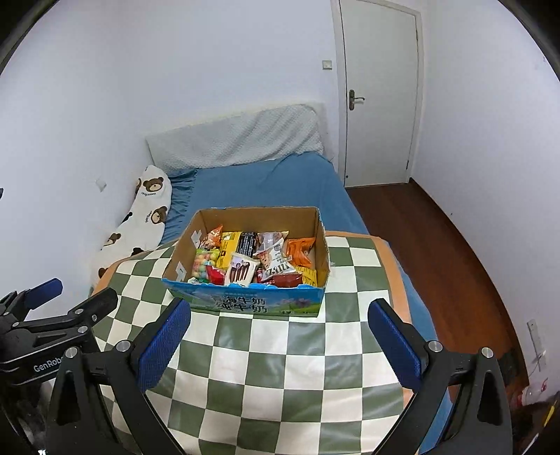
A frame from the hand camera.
<question>Give the depth of the spot at pixel column 103, row 231 relative to the camera.
A: 1861 mm B: 1025 mm</question>
<answer>B</answer>
<question>Give the depth of the spot at pixel column 323, row 195 relative to the camera.
A: 670 mm B: 2444 mm C: 1280 mm</question>
<answer>C</answer>
<question>Give the depth of the spot at pixel column 257, row 414 relative to the camera.
A: 519 mm B: 315 mm</question>
<answer>B</answer>
<question>Give the depth of the spot at pixel column 97, row 228 relative to the camera.
A: 567 mm B: 965 mm</question>
<answer>B</answer>
<question>Give the depth of the spot at pixel column 457, row 310 relative to the camera.
A: 490 mm B: 2222 mm C: 1044 mm</question>
<answer>C</answer>
<question>Give the depth of the spot at pixel column 119, row 332 relative to the camera.
A: 402 mm B: 958 mm C: 620 mm D: 260 mm</question>
<answer>A</answer>
<question>Is the spot at pixel column 237, row 133 less than 3000 mm from the camera?
A: No B: Yes</question>
<answer>B</answer>
